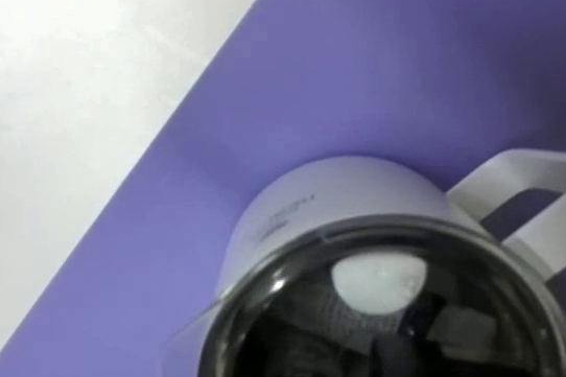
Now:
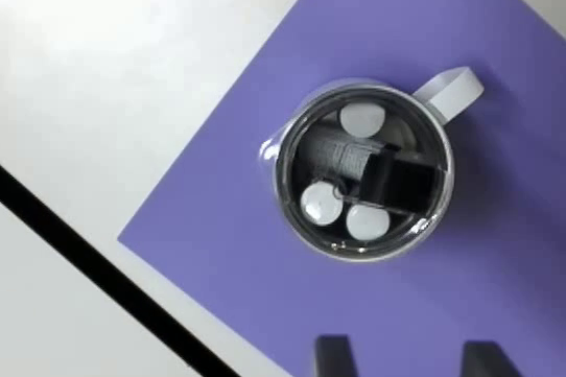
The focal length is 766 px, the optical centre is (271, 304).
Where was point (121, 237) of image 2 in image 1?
out of view
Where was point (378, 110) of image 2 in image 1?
[412, 264]
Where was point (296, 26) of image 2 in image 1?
[242, 70]
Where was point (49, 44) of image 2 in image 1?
out of view
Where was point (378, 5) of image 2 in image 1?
[389, 32]
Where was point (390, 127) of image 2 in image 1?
[433, 291]
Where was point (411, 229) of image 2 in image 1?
out of view
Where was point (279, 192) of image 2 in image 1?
out of view
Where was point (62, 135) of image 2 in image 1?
out of view
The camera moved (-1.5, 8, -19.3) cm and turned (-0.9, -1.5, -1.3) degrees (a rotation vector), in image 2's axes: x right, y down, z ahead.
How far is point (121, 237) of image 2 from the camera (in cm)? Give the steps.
Same point in image 1: out of view, so can't triangulate
Depth by eye ≈ 48.6 cm
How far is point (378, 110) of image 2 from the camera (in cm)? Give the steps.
Same point in image 1: (412, 264)
Lens distortion: small
With the camera's turn undone = (412, 264) rotated by (0.9, 1.5, 1.3) degrees = (434, 255)
Disparity in y = 255 - 110 = 145 px
Pixels from centre = 255 - 304 = -49 px
Depth = (focal length × move down - pixels from centre × move ahead) / disparity = (766 × 8 - (-49) × (-19.3)) / 145 = (6128 - 945.7) / 145 = 5182.3 / 145 = 35.7 cm
